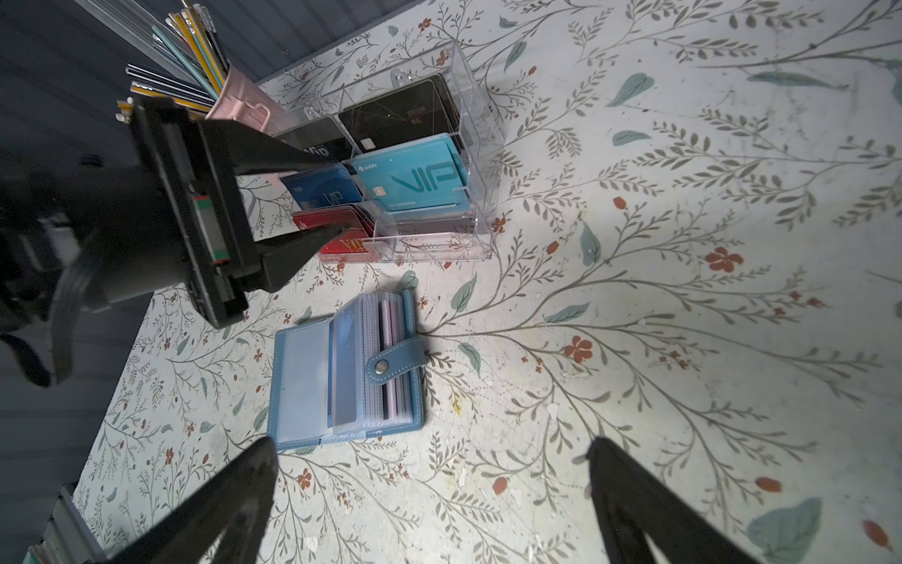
The blue card at (x=411, y=175) measures 5.1 cm across.
The card holder at (x=336, y=371) is at a depth of 26.6 cm.
From the lens, the blue card at (x=411, y=175) is about 23.8 cm away.
